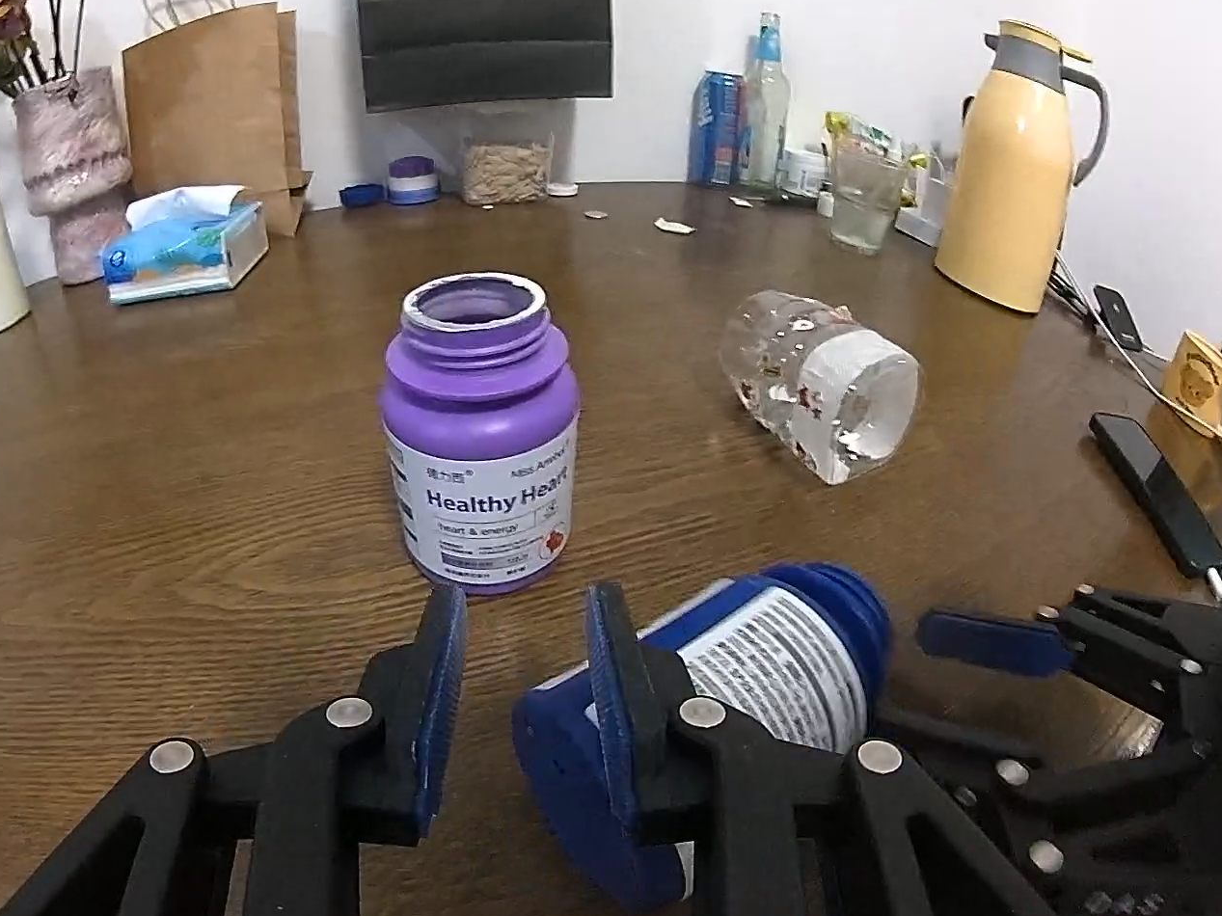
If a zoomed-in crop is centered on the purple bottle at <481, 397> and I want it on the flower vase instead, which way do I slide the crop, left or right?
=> left
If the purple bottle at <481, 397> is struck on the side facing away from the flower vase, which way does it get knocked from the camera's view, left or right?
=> left
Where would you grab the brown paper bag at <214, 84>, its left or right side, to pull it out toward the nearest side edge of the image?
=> left
